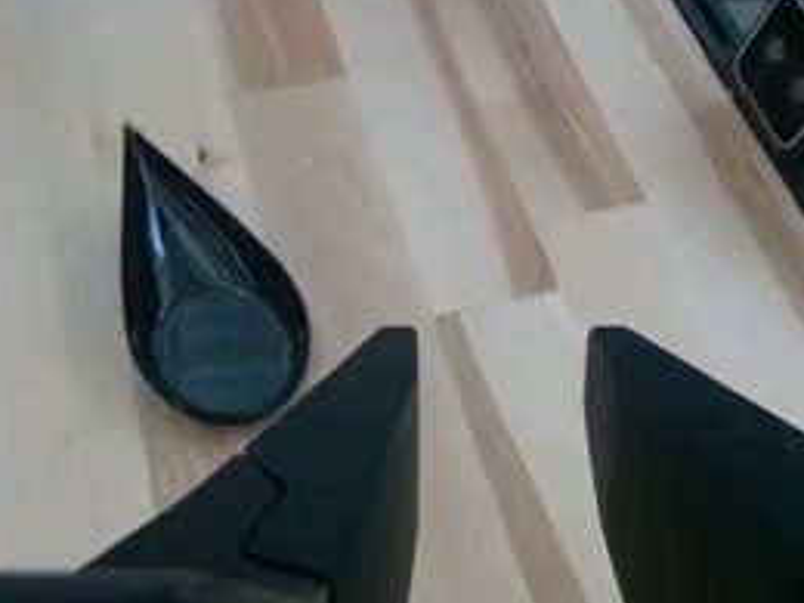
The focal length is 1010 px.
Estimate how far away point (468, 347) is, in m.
0.305
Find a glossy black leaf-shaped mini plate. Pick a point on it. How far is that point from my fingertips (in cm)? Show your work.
Where the fingertips would meet: at (510, 379), depth ~ 11.0 cm
Glossy black leaf-shaped mini plate: at (214, 316), depth ~ 28.7 cm
Forward = object depth - fingertip depth = 28.7 - 11.0 = 17.7 cm
Right of the fingertips ~ -6.8 cm
Down from the fingertips ~ 1.3 cm
Straight-line distance = sqrt(forward**2 + right**2 + down**2) = sqrt(17.7**2 + (-6.8)**2 + 1.3**2) = 19.0 cm
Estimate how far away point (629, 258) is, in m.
0.332
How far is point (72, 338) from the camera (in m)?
0.290
